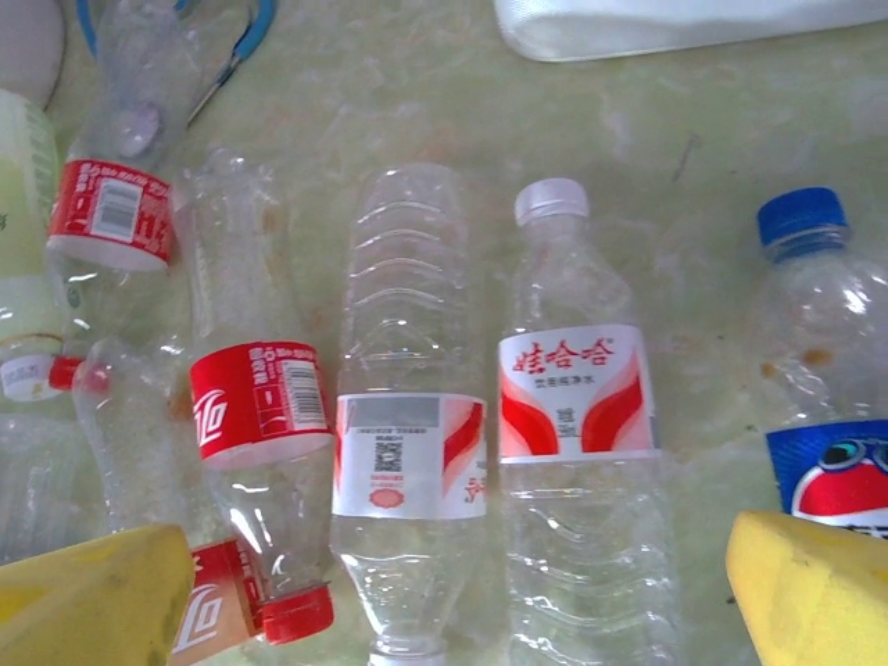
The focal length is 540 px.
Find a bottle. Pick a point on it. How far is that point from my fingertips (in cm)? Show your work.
Where the fingertips would meet: pixel (458, 545), depth ≈ 9.3 cm
Bottle: pixel (408, 530), depth ≈ 20.7 cm
Forward = object depth - fingertip depth = 20.7 - 9.3 = 11.4 cm
Right of the fingertips ≈ -1.7 cm
Down from the fingertips ≈ 3.9 cm
Straight-line distance = sqrt(forward^2 + right^2 + down^2) = sqrt(11.4^2 + (-1.7)^2 + 3.9^2) = 12.2 cm
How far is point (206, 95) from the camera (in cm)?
37.1
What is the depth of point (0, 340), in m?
0.30
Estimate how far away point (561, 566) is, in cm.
18.8
